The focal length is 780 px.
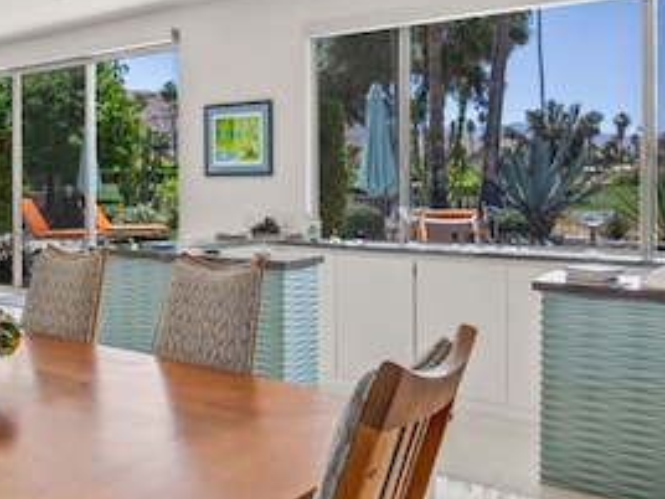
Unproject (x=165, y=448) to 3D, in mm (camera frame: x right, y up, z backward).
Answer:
(-323, -376, -1481)

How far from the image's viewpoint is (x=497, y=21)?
4903 mm

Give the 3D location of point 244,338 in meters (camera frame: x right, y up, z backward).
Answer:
(-0.26, -0.25, -2.24)

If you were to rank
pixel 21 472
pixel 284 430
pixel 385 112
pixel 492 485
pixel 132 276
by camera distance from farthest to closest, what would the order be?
1. pixel 385 112
2. pixel 132 276
3. pixel 492 485
4. pixel 284 430
5. pixel 21 472

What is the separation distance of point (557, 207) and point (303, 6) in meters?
2.12

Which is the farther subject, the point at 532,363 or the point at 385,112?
the point at 385,112

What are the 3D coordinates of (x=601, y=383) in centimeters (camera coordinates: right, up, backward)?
(102, -51, -341)

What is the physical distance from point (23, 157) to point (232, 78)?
300cm

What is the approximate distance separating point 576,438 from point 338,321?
1.75 meters

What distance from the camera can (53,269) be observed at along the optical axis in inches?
104

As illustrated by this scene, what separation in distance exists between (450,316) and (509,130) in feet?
4.05

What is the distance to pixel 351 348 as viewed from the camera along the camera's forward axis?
4886mm

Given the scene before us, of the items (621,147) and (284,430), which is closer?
(284,430)

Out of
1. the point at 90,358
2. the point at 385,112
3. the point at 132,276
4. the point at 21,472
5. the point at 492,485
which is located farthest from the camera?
the point at 385,112

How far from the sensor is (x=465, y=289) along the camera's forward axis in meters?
4.55

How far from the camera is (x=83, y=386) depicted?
6.14 feet

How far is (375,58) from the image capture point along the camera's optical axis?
5.27 m

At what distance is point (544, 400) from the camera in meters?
3.53

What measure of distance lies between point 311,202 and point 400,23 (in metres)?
1.35

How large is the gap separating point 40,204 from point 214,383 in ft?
20.1

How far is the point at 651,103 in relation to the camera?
458cm

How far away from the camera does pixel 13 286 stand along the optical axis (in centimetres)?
782
